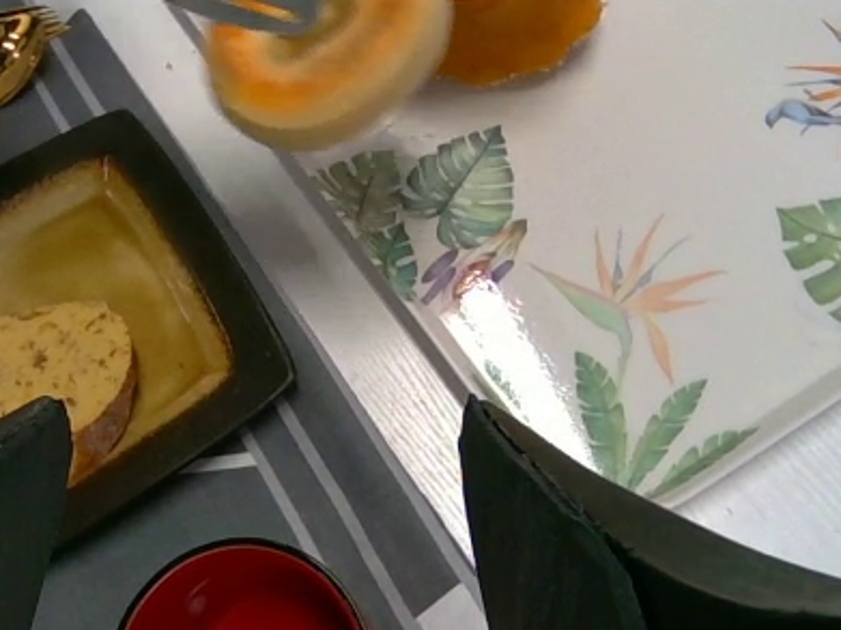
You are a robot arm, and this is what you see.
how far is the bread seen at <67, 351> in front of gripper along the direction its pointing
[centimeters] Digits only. 15.4
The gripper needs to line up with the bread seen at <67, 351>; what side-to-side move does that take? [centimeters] 10.1 left
